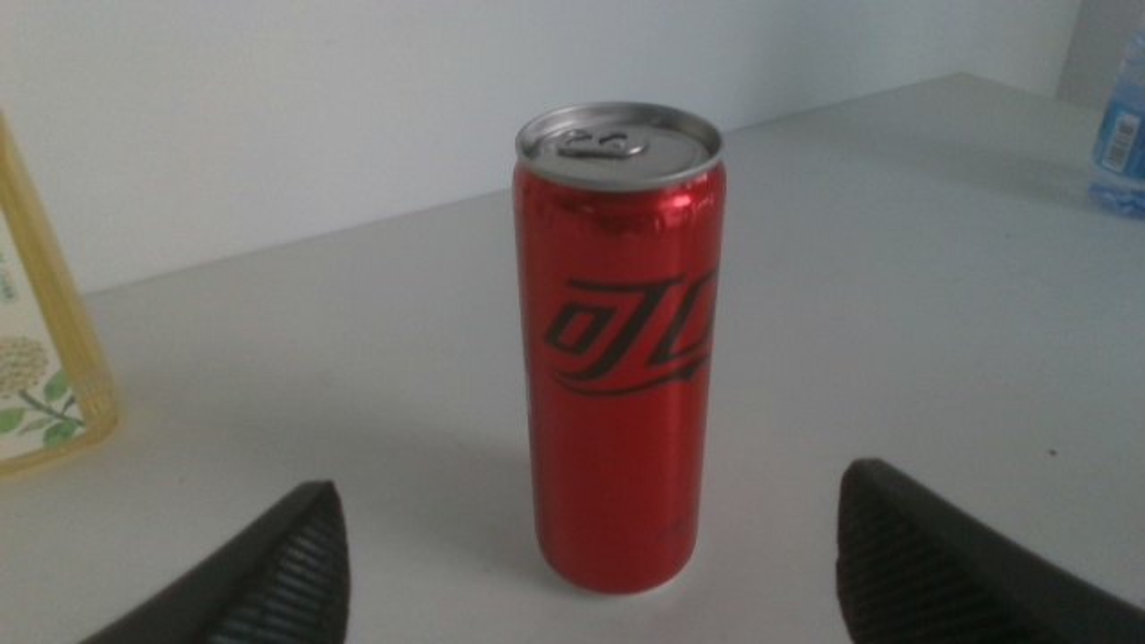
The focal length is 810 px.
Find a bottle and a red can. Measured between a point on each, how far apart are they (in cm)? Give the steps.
Bottle: at (58, 390), depth ~ 32.7 cm
Red can: at (618, 177), depth ~ 18.2 cm
Gap in the image plane ~ 22.5 cm
Depth gap = 32.7 - 18.2 = 14.5 cm
Total distance = sqrt(gap in the image plane**2 + depth gap**2) = sqrt(22.5**2 + 14.5**2) = 26.8 cm
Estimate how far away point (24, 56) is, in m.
0.39
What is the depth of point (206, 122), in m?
0.44
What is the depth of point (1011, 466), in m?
0.32
